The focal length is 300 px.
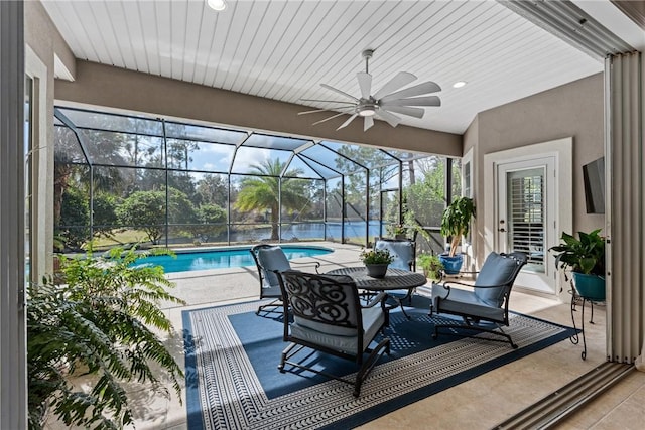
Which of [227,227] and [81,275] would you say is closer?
[81,275]

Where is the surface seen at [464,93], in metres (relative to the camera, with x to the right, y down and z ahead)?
(2.06, -1.77, 4.38)

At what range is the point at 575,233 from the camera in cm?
418

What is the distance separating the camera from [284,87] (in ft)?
13.5

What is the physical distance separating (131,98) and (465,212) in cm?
548

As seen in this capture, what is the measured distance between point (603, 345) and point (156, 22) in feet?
16.9

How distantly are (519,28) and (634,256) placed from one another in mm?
2222

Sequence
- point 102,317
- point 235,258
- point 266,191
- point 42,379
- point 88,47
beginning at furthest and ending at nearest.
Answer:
point 266,191 → point 235,258 → point 88,47 → point 102,317 → point 42,379

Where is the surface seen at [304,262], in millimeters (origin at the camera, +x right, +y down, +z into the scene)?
(-434, 1166, 7406)

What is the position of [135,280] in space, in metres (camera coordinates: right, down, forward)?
(-1.58, 0.55, 2.54)

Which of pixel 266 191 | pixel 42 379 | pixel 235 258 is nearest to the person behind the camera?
pixel 42 379

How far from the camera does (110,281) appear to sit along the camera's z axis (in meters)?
2.42

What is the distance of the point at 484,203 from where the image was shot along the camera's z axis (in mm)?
5332

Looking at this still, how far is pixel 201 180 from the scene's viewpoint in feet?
32.6

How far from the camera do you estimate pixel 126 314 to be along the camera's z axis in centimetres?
152

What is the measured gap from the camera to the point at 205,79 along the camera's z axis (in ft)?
12.6

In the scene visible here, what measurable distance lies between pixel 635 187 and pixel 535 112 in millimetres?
2695

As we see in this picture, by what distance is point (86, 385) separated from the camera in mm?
2293

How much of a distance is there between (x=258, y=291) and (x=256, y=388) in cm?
272

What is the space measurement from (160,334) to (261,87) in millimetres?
3275

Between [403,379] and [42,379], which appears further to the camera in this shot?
[403,379]

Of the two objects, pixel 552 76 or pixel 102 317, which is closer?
pixel 102 317

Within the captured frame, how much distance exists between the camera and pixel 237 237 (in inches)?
417
